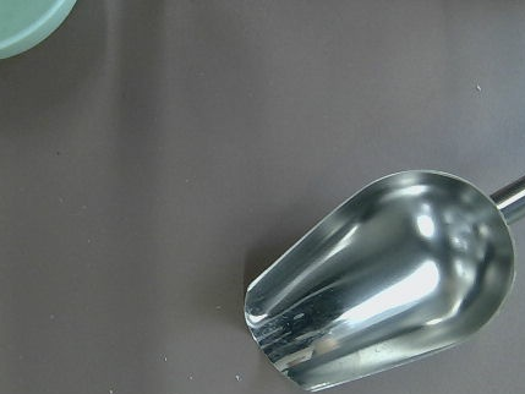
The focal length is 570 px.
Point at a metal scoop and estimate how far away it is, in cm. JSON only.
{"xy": [403, 272], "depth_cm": 31.2}
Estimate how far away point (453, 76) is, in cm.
33.9
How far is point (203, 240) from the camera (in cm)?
33.7
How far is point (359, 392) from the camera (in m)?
0.337
